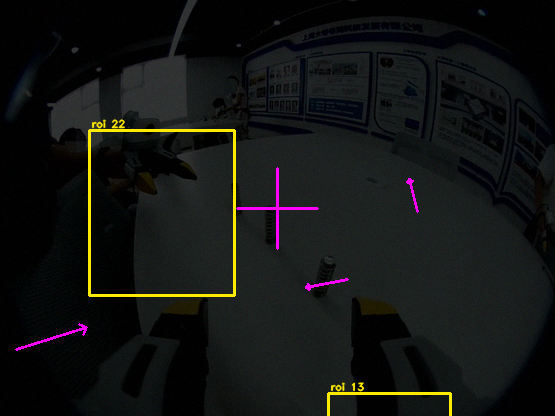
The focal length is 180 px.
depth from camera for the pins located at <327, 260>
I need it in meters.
roughly 0.16 m
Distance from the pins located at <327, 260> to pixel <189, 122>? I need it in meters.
roughly 3.92 m
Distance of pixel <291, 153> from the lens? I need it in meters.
roughly 0.67 m
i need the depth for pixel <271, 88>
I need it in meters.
roughly 3.06 m
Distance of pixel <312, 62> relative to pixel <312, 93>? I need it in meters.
roughly 0.54 m
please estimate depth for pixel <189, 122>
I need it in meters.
roughly 3.03 m
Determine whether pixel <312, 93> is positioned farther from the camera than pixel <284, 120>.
no
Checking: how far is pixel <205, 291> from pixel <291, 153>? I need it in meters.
roughly 0.60 m
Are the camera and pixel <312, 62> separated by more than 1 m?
yes
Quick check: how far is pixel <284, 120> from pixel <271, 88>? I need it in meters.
roughly 0.80 m
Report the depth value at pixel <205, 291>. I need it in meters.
roughly 0.19 m
